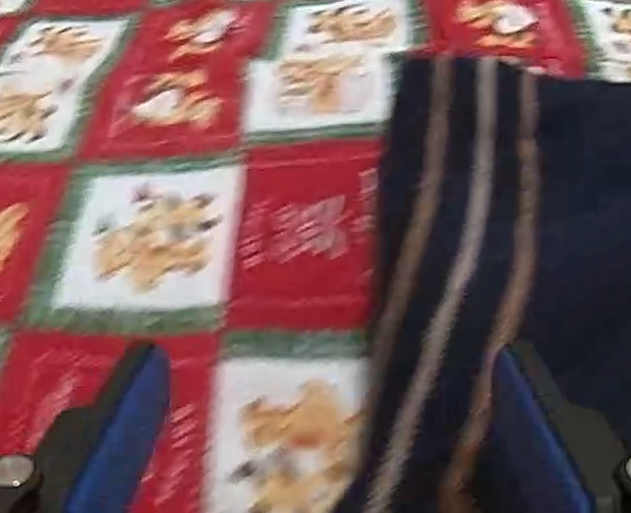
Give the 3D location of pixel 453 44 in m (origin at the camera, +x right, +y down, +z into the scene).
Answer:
(0.075, -0.114, 0.305)

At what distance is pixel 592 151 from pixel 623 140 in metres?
0.018

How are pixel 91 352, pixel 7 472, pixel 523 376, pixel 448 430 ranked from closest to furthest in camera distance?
pixel 7 472
pixel 523 376
pixel 448 430
pixel 91 352

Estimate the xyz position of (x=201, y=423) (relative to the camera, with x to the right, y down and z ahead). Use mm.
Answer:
(-36, 54, 187)

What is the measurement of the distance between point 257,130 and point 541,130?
0.131 m

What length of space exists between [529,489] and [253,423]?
0.361 feet

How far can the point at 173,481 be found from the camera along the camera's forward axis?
0.174 m

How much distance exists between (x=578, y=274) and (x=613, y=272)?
0.013 metres

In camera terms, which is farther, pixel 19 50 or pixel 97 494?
pixel 19 50

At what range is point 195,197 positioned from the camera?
10.01 inches

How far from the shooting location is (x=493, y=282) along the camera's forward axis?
171mm

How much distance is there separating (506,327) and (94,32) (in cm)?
32.5

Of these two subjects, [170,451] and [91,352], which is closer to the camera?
[170,451]

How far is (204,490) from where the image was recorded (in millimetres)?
172

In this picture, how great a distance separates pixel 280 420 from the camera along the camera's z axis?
185 mm

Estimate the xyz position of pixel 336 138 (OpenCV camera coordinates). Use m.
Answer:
(0.009, -0.053, 0.268)

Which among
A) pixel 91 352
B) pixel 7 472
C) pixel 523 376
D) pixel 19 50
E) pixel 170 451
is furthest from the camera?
pixel 19 50

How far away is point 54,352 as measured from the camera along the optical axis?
0.207 meters

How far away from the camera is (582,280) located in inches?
6.67

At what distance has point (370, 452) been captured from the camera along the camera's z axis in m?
0.149

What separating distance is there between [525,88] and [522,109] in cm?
1.2

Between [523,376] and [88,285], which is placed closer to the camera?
[523,376]

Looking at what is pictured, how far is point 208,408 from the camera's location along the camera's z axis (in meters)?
0.190
